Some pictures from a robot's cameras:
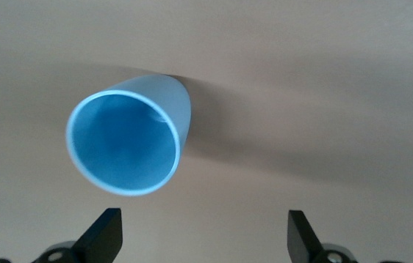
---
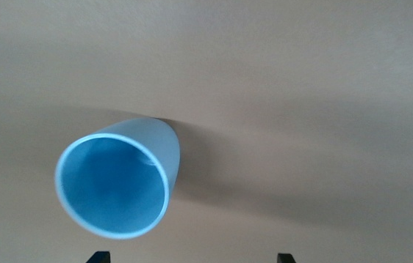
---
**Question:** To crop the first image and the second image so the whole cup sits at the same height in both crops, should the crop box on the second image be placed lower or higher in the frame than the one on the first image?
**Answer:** lower

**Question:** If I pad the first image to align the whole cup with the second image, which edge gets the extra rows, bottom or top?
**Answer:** top

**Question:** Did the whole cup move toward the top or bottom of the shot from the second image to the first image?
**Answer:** top

